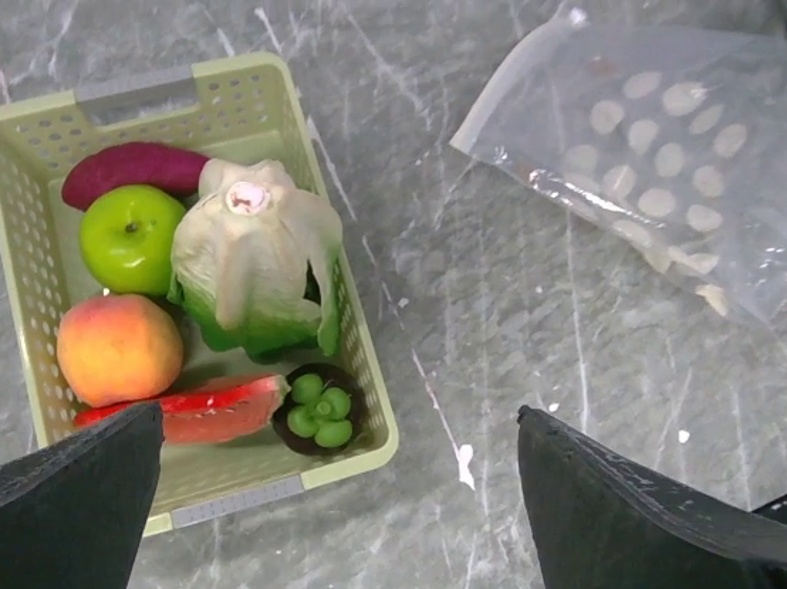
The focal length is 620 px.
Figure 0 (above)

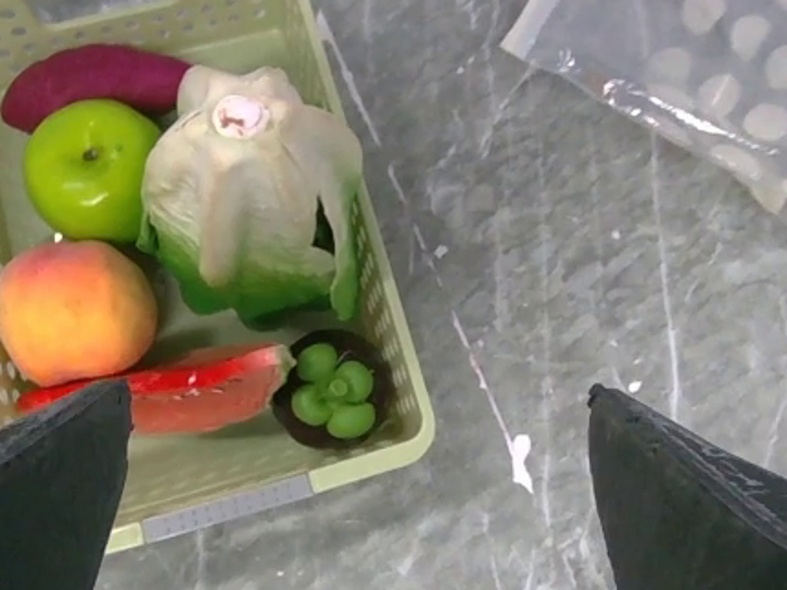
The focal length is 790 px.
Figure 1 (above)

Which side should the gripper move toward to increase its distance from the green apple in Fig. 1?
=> Right
